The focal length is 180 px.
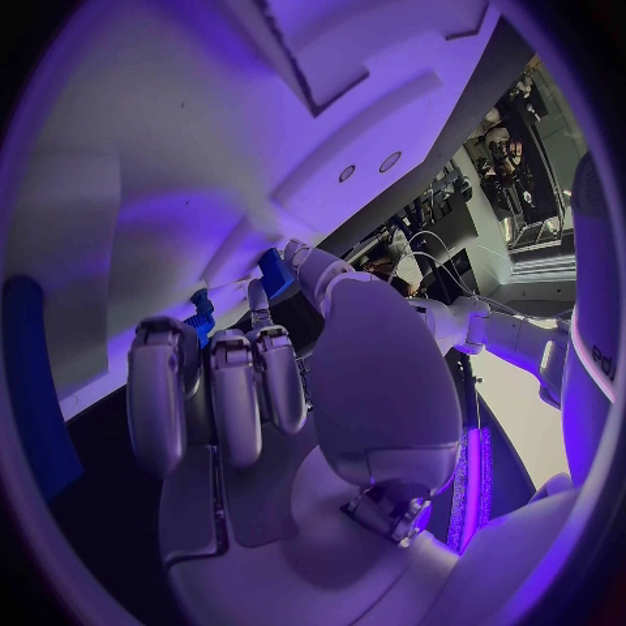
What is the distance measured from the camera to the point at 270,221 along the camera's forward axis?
0.338 ft

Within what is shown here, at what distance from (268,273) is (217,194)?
0.071m

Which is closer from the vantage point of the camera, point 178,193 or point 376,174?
point 178,193

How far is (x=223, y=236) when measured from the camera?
0.088 m

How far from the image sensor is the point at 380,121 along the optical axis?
0.066 meters

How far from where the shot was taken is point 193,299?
119 millimetres

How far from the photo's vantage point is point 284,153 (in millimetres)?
66

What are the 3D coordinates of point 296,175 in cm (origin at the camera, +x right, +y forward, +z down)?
(-0.6, 8.1, -5.7)

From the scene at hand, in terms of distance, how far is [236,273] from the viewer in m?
0.123

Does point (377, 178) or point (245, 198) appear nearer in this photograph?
point (245, 198)

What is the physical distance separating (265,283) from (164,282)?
0.072 m

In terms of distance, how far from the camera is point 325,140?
7.1cm

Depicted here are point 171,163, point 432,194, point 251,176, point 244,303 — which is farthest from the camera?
point 432,194

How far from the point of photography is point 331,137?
0.071m

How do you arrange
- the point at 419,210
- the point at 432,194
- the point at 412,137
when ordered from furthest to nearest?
the point at 432,194
the point at 419,210
the point at 412,137

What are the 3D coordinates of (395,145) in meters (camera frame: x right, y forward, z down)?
(0.060, 0.091, -0.092)

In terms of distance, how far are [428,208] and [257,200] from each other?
147.3 cm

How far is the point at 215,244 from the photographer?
0.088 m

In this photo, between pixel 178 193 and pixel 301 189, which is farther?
pixel 301 189

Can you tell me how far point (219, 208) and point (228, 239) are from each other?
24mm

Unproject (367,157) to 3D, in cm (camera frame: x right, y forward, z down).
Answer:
(3.7, 9.0, -7.7)

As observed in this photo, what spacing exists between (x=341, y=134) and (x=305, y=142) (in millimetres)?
20

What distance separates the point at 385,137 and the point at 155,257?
13.2 centimetres
